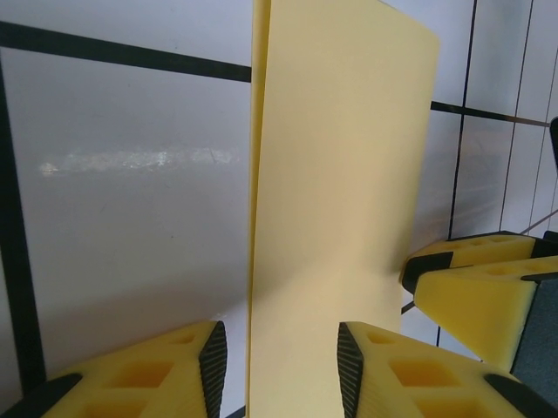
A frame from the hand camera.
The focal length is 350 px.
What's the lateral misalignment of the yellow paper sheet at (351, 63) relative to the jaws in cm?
Right by 2.3 cm.
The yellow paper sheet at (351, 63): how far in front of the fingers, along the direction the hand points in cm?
5.7 cm.
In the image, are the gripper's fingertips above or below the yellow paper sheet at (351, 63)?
Below.
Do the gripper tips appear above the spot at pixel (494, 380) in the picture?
Yes.
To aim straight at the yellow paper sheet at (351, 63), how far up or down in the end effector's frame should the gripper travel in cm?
Up by 6.6 cm.
